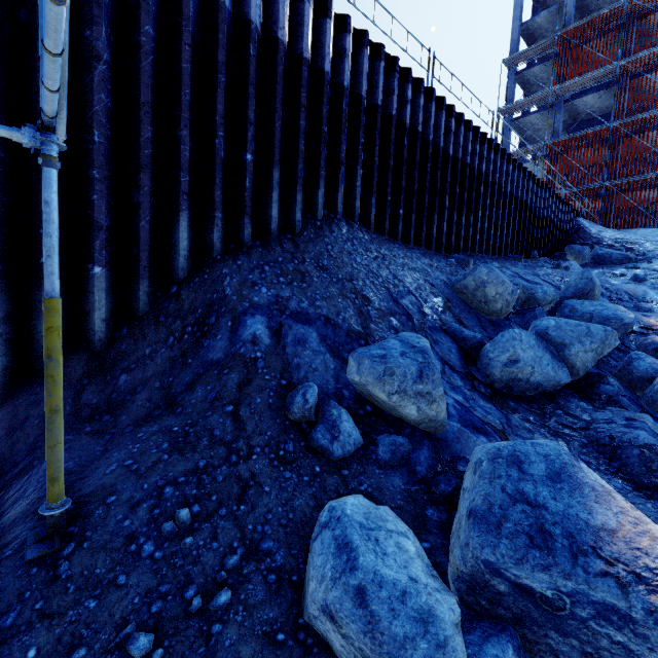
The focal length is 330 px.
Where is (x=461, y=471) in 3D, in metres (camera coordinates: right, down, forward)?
(1.21, 1.30, 3.01)

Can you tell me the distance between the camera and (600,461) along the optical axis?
12.0 ft

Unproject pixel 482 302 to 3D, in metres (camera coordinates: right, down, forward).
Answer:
(2.91, -0.50, 6.23)

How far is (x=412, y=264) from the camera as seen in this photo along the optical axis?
6.94 metres

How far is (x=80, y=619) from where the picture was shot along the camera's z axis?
6.22 feet

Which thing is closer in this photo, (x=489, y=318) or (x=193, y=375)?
(x=193, y=375)

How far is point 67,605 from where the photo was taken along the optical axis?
197 centimetres

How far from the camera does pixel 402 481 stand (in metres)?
2.95

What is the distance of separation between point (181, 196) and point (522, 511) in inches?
203

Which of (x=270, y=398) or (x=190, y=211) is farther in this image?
(x=190, y=211)

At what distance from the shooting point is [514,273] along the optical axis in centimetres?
949

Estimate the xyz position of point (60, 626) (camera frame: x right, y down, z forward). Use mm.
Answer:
(-1524, 1687, 1865)

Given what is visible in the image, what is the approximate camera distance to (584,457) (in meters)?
3.72

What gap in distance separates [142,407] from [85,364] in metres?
1.10

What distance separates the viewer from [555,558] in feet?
4.98

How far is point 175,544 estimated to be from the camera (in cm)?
230

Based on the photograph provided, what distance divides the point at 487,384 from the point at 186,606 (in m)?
4.37

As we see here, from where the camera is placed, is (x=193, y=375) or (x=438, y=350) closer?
(x=193, y=375)

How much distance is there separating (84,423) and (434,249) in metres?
8.37

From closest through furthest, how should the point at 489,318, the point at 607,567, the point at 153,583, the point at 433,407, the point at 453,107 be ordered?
the point at 607,567
the point at 153,583
the point at 433,407
the point at 489,318
the point at 453,107

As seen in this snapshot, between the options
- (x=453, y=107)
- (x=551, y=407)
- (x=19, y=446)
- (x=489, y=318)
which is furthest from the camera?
(x=453, y=107)

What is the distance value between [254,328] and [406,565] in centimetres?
317

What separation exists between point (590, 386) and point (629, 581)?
4.59 metres
